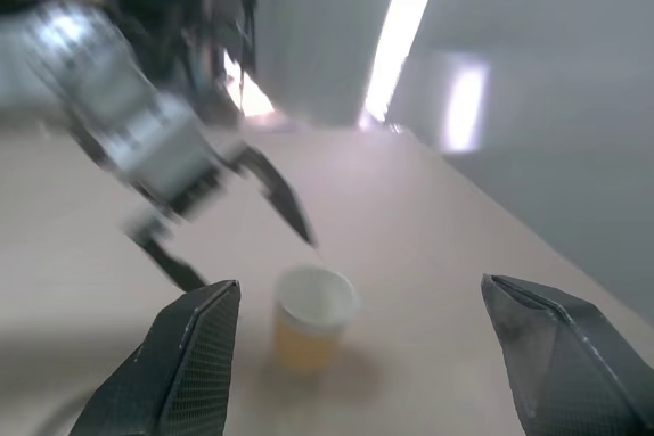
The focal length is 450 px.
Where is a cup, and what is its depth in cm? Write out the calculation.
Location: (318, 301)
Opposite edges: (275, 319), (349, 322)
Size in the image = sqrt((349 - 275)**2 + (322 - 319)**2) = 74 px
Real size ~ 6.5 cm
Distance from the camera = focal length * real size / size in the image = 450 * 6.5 / 74 = 39.5 cm
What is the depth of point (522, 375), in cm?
8.4
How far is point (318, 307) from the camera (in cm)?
39.3
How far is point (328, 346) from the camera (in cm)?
40.2
